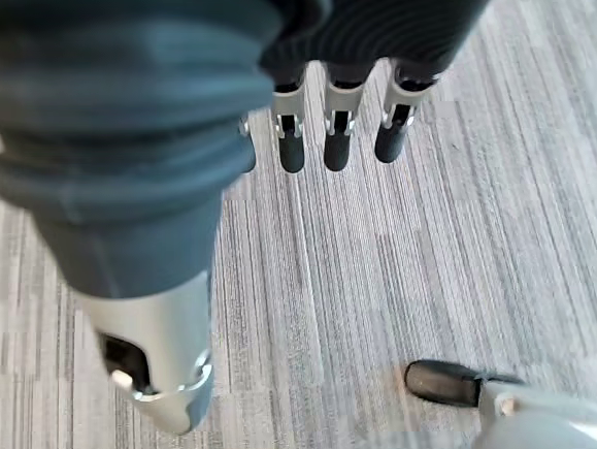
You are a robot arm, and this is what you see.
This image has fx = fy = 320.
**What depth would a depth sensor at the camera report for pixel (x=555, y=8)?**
66.9 cm

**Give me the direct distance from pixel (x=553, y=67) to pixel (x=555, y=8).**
13.1 cm

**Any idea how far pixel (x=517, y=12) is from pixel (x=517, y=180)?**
34.3 cm

